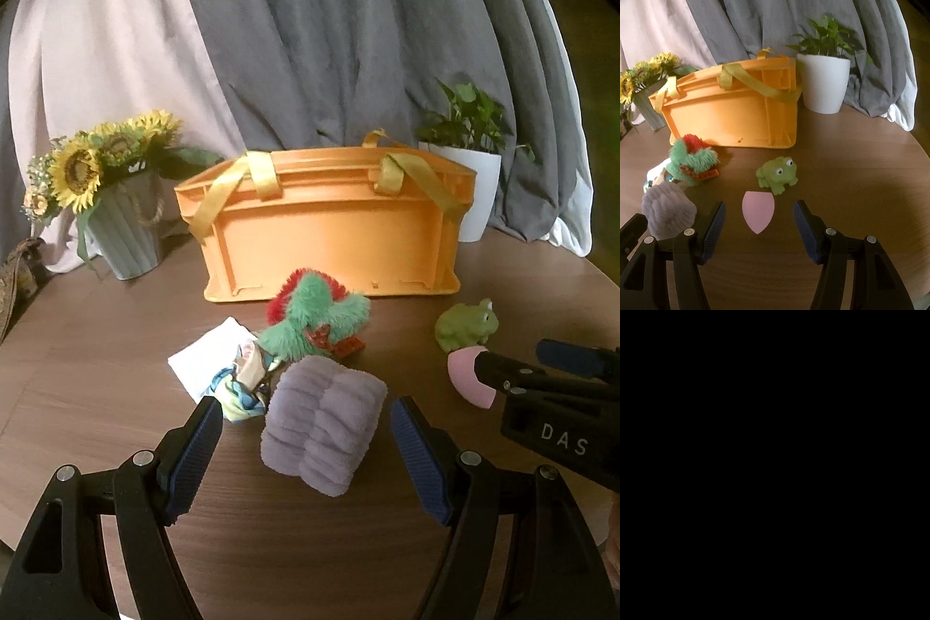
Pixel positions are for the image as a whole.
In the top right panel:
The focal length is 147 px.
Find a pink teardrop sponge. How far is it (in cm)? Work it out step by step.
Position in the image: (758, 211)
Edges: (742, 212), (773, 213)
Apparent span = sqrt((773 - 742)**2 + (213 - 212)**2) = 31 px
True span ~ 3.5 cm
Distance from the camera = focal length * true span / apparent span = 147 * 3.5 / 31 = 16.6 cm
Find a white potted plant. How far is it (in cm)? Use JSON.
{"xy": [825, 79], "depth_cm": 26.7}
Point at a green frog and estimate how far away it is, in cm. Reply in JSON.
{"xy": [777, 175], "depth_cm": 17.2}
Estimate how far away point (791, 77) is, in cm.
16.4
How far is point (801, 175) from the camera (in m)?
0.215
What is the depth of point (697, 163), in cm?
20.3
